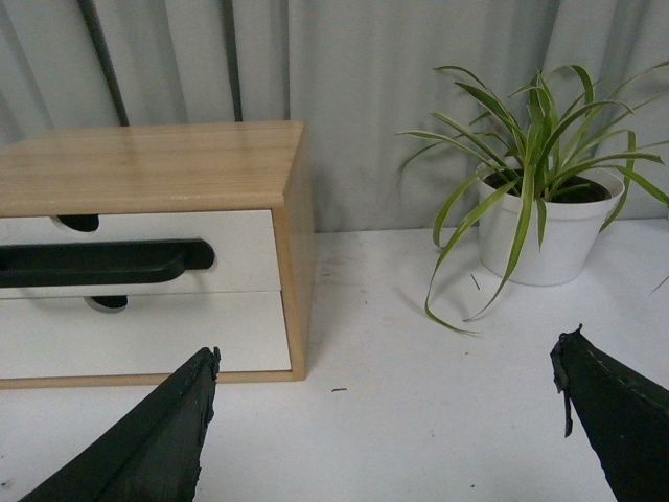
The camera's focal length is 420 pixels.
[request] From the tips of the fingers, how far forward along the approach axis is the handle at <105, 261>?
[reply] about 205mm
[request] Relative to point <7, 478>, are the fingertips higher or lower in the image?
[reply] higher
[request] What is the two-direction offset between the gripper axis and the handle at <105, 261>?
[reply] 191mm left, 99mm down
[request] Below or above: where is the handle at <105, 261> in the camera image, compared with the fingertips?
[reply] above
